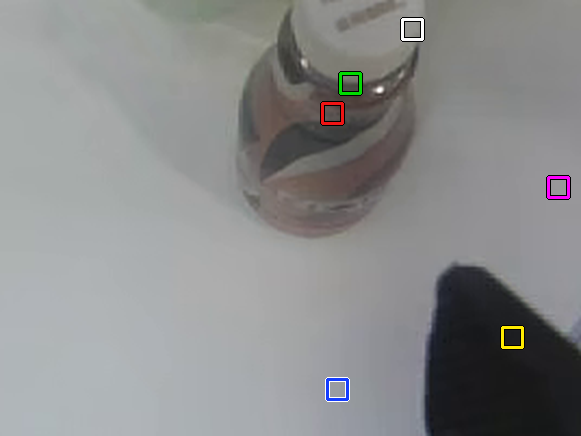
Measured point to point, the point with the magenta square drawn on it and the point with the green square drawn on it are 17.8 cm apart.
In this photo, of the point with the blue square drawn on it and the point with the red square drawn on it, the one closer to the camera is the point with the red square drawn on it.
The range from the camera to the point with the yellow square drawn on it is 10.5 cm.
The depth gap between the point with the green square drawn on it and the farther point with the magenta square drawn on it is 15.4 cm.
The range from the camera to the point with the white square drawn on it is 26.0 cm.
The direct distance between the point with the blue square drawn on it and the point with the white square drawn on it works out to 17.8 cm.
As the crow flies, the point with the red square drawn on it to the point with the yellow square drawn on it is 19.0 cm.
